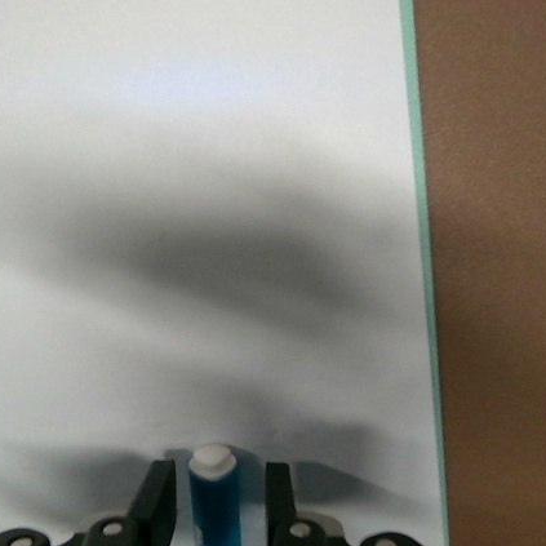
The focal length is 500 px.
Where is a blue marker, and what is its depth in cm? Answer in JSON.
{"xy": [214, 471], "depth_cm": 15.7}
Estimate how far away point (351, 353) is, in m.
0.158
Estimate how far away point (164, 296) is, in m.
0.155
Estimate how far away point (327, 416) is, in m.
0.163
